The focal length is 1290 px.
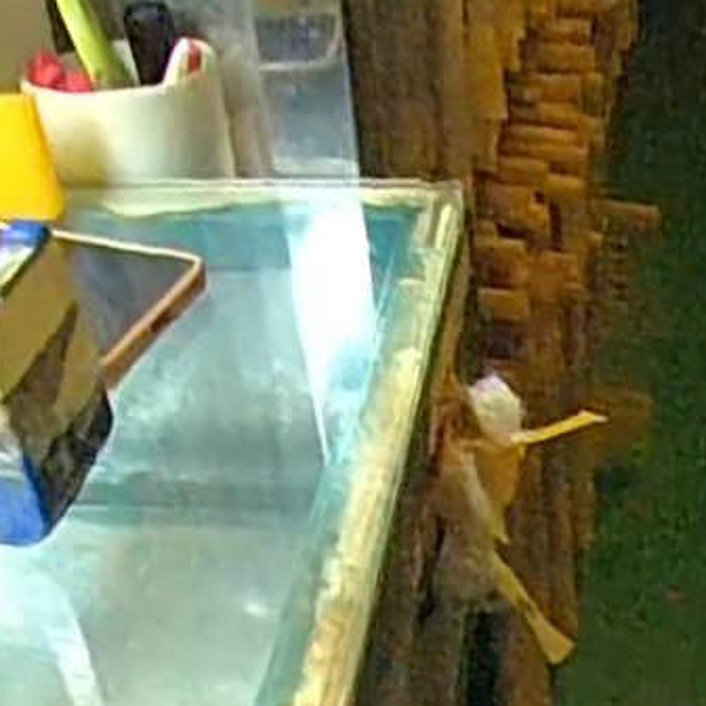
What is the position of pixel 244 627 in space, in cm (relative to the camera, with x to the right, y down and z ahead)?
(-4.6, 11.7, 55.3)

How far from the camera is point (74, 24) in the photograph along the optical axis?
545mm

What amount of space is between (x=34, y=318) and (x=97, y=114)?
22.7cm

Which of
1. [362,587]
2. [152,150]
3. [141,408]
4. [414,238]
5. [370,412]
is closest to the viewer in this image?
[362,587]

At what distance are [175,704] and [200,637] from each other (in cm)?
3.7

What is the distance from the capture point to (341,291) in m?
0.64

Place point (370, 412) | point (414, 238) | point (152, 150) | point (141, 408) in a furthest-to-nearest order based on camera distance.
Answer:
point (141, 408)
point (152, 150)
point (414, 238)
point (370, 412)

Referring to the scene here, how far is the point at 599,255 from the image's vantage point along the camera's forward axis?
128.5cm

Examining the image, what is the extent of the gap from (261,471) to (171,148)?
17.1 centimetres

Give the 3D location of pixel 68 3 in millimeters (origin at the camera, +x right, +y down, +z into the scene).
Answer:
(-115, -142, 547)

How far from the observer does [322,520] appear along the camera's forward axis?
37.1cm

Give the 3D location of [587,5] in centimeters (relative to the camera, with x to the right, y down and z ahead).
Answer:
(25.3, -37.4, 140.3)

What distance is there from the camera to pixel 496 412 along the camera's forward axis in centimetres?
43.9

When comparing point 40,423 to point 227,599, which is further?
point 227,599

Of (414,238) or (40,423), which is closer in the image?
(40,423)

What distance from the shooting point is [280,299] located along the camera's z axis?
1.896 ft

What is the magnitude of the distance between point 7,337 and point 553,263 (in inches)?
33.77

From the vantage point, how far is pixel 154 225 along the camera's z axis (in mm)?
550

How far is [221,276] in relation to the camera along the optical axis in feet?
1.86

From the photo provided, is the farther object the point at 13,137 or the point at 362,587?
the point at 13,137

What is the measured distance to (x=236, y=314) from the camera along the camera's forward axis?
0.58 metres

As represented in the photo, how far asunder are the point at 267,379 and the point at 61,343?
0.851 feet

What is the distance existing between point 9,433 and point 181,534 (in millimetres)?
280
